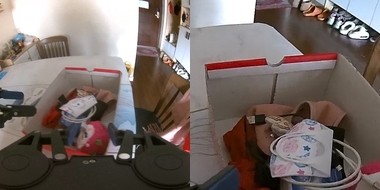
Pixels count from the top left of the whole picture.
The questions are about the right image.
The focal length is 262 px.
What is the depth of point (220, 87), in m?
0.354
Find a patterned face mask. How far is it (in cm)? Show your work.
Location: (303, 151)
Endpoints: (270, 148), (332, 148)
Span in pixels = 332 - 270 = 62 px
Actual span ≈ 7.6 cm
Distance = focal length · actual span / span in pixels = 262 · 7.6 / 62 = 32.1 cm
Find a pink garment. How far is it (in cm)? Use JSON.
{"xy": [322, 109], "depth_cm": 39.3}
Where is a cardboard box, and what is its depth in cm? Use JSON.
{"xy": [371, 101], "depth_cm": 36.0}
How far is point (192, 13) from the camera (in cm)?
119.7
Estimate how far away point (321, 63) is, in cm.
40.8
